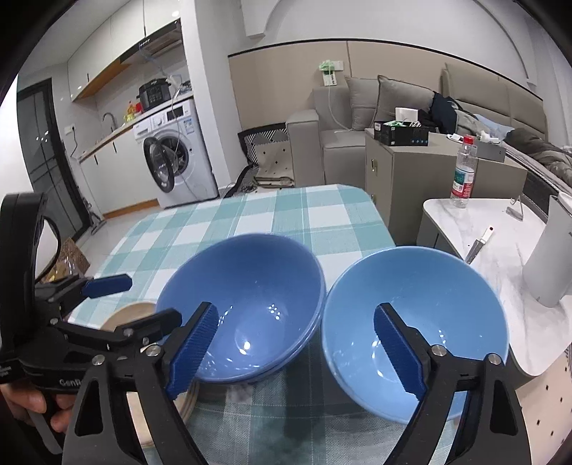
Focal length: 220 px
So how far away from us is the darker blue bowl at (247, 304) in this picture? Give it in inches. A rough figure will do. About 10 inches
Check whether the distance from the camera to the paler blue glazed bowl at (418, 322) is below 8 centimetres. No
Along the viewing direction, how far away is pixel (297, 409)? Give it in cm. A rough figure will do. About 17 centimetres
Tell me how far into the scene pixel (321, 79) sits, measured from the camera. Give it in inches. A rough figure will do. About 58 inches
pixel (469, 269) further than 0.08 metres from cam Yes
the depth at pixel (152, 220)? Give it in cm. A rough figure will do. About 55 centimetres
